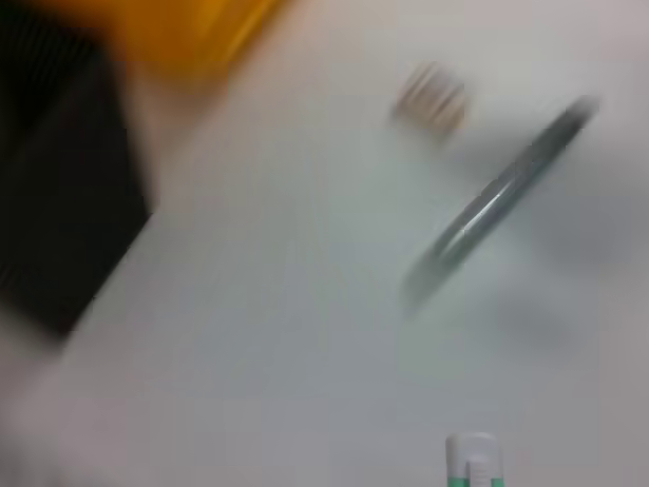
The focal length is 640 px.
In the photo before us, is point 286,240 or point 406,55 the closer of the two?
point 286,240

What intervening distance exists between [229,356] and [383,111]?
0.465 feet

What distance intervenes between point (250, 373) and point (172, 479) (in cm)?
5.0

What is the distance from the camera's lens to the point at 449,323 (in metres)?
0.284

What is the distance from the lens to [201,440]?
0.256 meters

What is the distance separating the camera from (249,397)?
0.264 metres

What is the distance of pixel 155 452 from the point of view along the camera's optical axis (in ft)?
0.828

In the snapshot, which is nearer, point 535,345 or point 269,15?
point 535,345

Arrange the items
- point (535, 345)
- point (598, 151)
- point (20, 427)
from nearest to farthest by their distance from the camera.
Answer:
point (20, 427)
point (535, 345)
point (598, 151)

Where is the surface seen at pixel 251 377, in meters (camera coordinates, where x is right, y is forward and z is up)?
(-0.030, 0.267, -0.056)

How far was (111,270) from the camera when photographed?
0.271 meters

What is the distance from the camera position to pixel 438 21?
0.341 m

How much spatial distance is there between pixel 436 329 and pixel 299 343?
2.39 inches

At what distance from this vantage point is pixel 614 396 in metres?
0.278

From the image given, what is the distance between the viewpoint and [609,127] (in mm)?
329

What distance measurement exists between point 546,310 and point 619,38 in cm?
16.3

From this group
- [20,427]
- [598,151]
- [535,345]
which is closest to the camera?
[20,427]

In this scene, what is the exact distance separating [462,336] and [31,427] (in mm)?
180

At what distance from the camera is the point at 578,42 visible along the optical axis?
13.62 inches

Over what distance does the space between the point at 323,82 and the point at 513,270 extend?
13.0 cm

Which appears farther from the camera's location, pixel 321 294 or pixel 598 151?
pixel 598 151

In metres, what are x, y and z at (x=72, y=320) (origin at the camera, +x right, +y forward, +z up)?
(-0.102, 0.260, -0.031)

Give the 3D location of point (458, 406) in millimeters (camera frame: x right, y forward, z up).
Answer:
(56, 272, -69)
